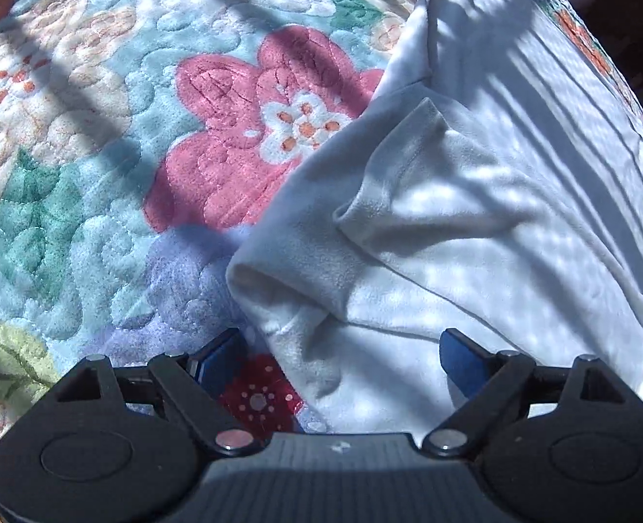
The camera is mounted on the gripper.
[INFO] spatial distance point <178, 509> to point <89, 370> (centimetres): 6
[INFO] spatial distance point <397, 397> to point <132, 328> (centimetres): 13
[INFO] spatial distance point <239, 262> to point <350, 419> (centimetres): 9
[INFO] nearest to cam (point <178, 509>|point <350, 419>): point <178, 509>
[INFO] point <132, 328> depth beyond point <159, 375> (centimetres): 6
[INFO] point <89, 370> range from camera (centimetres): 8
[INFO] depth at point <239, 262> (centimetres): 14
